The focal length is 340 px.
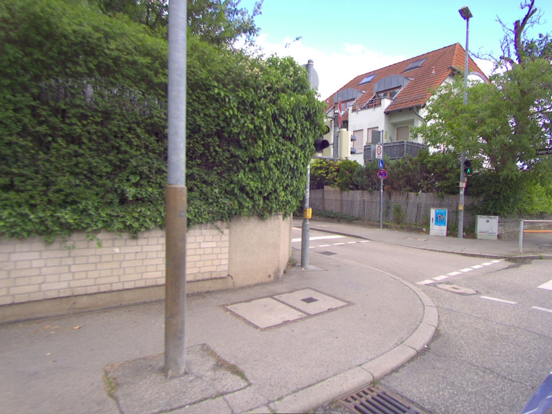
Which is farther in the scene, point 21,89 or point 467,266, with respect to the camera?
point 467,266

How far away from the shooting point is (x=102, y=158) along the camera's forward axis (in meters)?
3.80

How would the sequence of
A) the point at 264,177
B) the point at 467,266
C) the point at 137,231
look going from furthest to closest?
the point at 467,266 → the point at 264,177 → the point at 137,231

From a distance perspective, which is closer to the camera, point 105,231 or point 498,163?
point 105,231

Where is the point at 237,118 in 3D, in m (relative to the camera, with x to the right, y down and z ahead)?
(-0.51, -1.14, 4.60)

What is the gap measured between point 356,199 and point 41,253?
14581 mm

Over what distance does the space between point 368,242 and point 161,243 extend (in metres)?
8.46

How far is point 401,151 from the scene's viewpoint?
1682cm

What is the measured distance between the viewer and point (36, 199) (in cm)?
356

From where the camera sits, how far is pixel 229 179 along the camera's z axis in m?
4.79

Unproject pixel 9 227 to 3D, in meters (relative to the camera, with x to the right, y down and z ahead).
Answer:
(-2.57, 0.19, 3.40)

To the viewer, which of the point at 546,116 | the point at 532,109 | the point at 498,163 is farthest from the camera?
the point at 498,163

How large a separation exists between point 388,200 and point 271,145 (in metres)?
11.6

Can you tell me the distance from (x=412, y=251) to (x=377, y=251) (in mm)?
1078

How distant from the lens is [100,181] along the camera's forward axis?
387cm

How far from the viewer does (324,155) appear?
7173 millimetres

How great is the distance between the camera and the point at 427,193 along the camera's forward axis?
14194 millimetres

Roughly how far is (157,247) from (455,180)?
12.4 metres

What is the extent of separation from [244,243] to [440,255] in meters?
6.52

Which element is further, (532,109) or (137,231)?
(532,109)

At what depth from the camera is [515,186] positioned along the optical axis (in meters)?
12.6

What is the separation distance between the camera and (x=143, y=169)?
4099mm

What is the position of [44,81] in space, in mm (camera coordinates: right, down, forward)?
(-2208, -1155, 3327)
